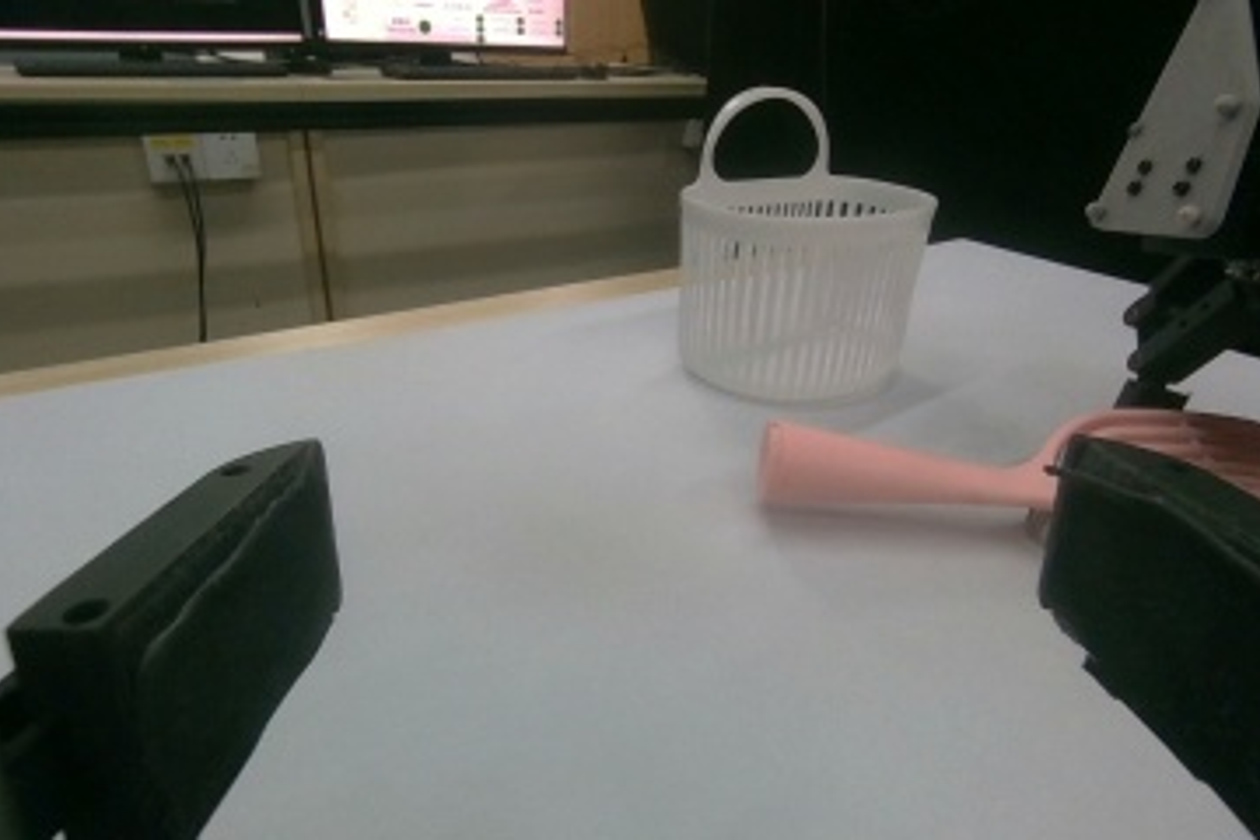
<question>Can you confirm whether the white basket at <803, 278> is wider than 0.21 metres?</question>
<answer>No</answer>
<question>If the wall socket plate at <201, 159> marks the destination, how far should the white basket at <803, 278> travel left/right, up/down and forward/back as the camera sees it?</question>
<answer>Left 0.774 metres / up 0.371 metres / forward 0.913 metres</answer>
